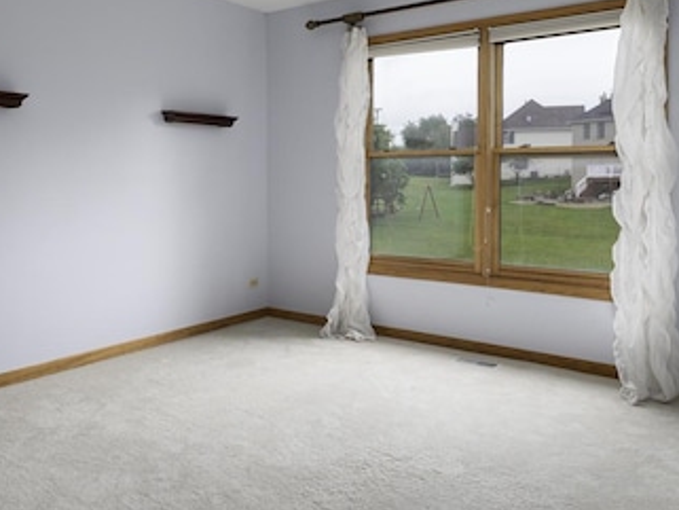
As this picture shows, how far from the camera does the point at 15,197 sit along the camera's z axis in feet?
12.9

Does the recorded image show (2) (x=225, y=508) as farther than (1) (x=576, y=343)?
No

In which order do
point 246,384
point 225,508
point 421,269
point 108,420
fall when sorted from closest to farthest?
point 225,508, point 108,420, point 246,384, point 421,269

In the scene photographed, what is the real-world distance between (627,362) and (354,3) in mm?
3327

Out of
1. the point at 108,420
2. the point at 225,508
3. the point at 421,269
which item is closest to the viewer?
the point at 225,508

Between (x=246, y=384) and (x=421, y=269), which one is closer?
(x=246, y=384)

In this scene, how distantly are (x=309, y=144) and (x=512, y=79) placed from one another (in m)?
1.81

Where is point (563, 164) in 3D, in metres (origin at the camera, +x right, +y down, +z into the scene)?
(1.51, -0.63, 4.36)

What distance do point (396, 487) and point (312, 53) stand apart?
12.4 ft

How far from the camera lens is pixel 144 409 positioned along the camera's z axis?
3.64 m

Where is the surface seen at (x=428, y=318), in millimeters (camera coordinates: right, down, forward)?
(676, 469, 5043)

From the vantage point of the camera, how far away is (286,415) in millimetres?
3593

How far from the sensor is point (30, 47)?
390 centimetres

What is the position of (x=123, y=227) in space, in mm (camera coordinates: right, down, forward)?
(-1589, -212, 4620)

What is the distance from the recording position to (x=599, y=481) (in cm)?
290

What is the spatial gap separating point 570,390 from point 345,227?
2.04 metres

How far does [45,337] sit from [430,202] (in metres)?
2.95

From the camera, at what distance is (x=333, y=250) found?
5471mm

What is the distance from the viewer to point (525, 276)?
458cm

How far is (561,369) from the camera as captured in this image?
443 cm

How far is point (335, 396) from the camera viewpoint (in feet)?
12.8

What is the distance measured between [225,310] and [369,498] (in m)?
3.07

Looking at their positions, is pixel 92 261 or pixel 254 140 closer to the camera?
pixel 92 261
